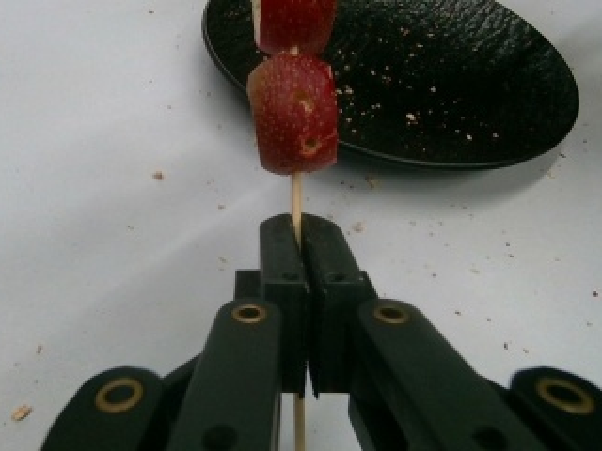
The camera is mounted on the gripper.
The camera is 14 cm above the tabletop.
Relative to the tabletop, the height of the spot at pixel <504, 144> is 2 cm.
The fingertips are 4 cm off the tabletop.
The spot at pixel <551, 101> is 2 cm above the tabletop.
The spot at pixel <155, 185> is 0 cm above the tabletop.
